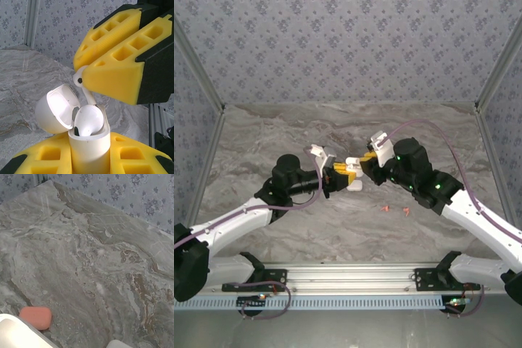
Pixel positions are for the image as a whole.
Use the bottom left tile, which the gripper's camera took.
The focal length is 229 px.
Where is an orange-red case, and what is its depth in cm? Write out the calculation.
Pixel: (35, 317)
Endpoints: (19, 313), (51, 320)
Size in the image = √((51 - 19)² + (320 - 313)²) = 33 px
Actual size ≈ 6.1 cm
Distance = focal length × actual size / size in the image = 229 × 6.1 / 33 = 42.3 cm
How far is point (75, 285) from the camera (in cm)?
48.0
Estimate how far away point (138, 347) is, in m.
0.39
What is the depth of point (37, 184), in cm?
83.3
